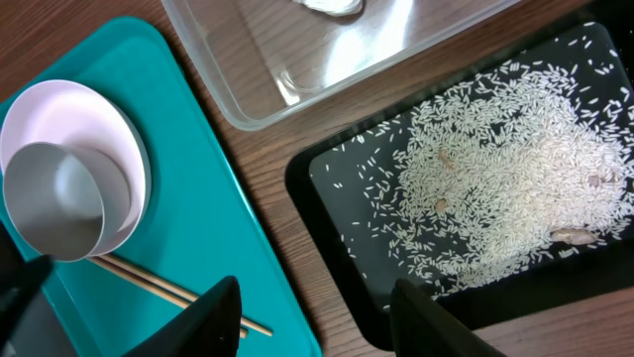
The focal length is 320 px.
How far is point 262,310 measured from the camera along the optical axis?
336 millimetres

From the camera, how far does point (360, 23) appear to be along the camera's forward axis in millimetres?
264

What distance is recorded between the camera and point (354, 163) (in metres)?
0.28

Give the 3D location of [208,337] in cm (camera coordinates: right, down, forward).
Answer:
(-2.3, 3.5, 7.0)

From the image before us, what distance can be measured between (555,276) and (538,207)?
59 millimetres

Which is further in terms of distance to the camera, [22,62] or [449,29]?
[22,62]

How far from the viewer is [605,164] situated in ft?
0.79

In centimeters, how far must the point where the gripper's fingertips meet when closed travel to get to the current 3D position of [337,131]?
20.4

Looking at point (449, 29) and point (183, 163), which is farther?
point (183, 163)

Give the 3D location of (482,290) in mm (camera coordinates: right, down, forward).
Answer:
(148, 99, 280)

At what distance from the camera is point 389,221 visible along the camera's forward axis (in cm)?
28.7

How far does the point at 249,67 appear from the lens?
0.29 m

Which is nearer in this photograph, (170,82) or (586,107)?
(586,107)

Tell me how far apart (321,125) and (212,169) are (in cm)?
11.8

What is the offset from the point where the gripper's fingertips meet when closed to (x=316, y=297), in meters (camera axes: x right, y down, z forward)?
(0.003, 0.085, 0.226)

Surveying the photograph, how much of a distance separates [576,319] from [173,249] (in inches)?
15.03

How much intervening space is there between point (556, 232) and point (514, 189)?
0.05 m

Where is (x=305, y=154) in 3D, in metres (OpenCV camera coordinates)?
(-0.008, -0.021, 0.292)

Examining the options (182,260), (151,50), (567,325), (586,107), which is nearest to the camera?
(586,107)

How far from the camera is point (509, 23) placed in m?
0.24

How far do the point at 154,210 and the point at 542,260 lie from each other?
0.37m

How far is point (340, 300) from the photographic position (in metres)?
0.32

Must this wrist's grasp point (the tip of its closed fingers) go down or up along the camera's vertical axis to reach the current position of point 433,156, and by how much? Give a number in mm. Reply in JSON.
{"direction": "up", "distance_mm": 52}

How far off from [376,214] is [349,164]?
0.170 feet

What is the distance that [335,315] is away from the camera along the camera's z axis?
0.32m

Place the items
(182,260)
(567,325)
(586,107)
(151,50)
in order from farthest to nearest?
(182,260), (151,50), (567,325), (586,107)

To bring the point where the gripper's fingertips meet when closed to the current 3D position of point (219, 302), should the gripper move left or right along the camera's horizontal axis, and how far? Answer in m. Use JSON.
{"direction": "left", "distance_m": 0.023}
